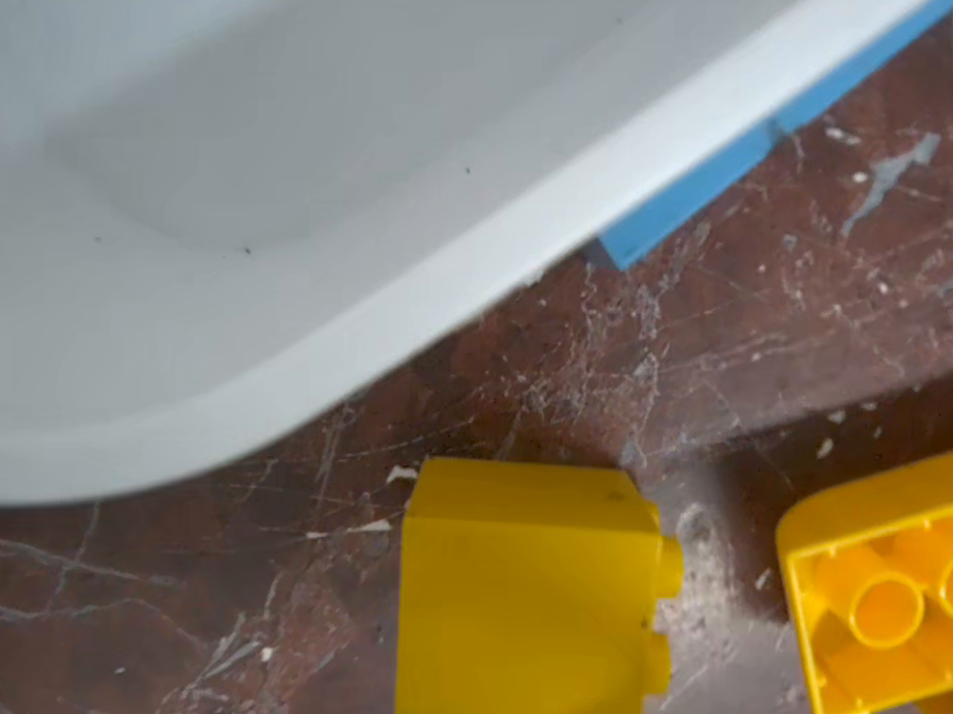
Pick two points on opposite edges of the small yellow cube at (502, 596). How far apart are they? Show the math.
Actual size ≈ 3.9 cm
Opposite edges: (400, 590), (657, 605)
Size in pixels = √((657 - 400)² + (605 - 590)²) = 257 px
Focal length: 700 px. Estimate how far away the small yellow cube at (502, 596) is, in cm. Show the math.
Depth = focal length × actual size / size in pixels = 700 × 3.9 / 257 = 10.6 cm
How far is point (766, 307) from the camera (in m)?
0.129
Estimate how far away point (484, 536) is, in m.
0.103
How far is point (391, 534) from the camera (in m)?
0.134
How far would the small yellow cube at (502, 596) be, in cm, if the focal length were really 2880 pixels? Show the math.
Depth = focal length × actual size / size in pixels = 2880 × 3.9 / 257 = 43.7 cm
